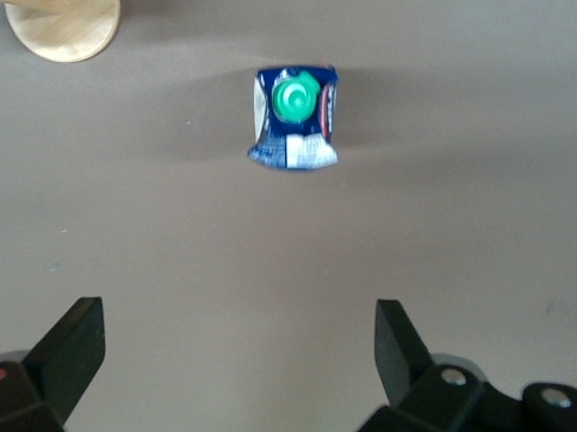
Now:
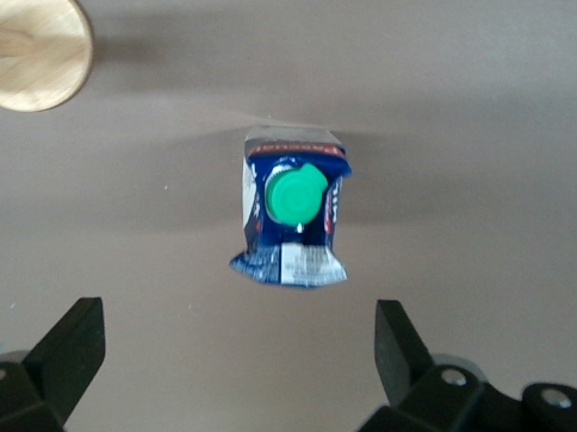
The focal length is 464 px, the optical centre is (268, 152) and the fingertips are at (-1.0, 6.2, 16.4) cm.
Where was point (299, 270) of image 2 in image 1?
[301, 157]
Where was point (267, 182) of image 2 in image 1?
[273, 90]
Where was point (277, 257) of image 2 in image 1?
[283, 148]
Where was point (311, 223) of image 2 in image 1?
[309, 119]
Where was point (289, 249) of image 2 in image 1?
[292, 141]
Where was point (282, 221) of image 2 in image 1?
[286, 120]
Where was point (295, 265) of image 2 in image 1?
[297, 154]
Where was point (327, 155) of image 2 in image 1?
[319, 68]
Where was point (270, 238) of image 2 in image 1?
[277, 131]
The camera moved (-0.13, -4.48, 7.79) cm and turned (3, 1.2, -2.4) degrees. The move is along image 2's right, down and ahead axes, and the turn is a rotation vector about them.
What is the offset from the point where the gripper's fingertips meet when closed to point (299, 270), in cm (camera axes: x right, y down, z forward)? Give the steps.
Same point in image 1: (301, 157)
Lens distortion: small
Corrected for the turn = (301, 157) rotated by (-3, -1.2, 2.4) degrees = (291, 182)
Parallax in y = 182 − 270 = -88 px
Pixels from centre = 182 − 152 = 30 px
Depth = (focal length × move down − pixels from centre × move ahead) / parallax = (464 × (-4.48) − 30 × 7.79) / (-88) = (-2078.72 − 233.7) / (-88) = -2312.42 / (-88) = 26.3 cm
Right of the camera = (x − centre x) × depth / focal length = (299 − 268) × 26.3 / 464 = 1.8 cm
Down from the camera = (y − centre y) × depth / focal length = (270 − 152) × 26.3 / 464 = 6.7 cm
From the fingertips = (right, down, depth) − fingertips = (1.8, 6.7, 26.3) − (-1.0, 6.2, 16.4) = (2.8, 0.5, 9.9) cm
Would the fingertips close on that exact spot? no
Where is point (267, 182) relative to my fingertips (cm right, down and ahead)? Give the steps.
Same point in image 1: (273, 90)
Lens distortion: small
Corrected for the turn = (273, 90) rotated by (-3, -1.2, 2.4) degrees = (265, 115)
Parallax in y = 115 − 182 = -67 px
Pixels from centre = 115 − 152 = -37 px
Depth = (focal length × move down − pixels from centre × move ahead) / parallax = (464 × (-4.48) − (-37) × 7.79) / (-67) = (-2078.72 − (-288.23)) / (-67) = -1790.49 / (-67) = 26.7 cm
Right of the camera = (x − centre x) × depth / focal length = (267 − 268) × 26.7 / 464 = -0.1 cm
Down from the camera = (y − centre y) × depth / focal length = (182 − 152) × 26.7 / 464 = 1.7 cm
From the fingertips = (right, down, depth) − fingertips = (-0.1, 1.7, 26.7) − (-1.0, 6.2, 16.4) = (0.9, -4.5, 10.3) cm
Would the fingertips close on that exact spot? no
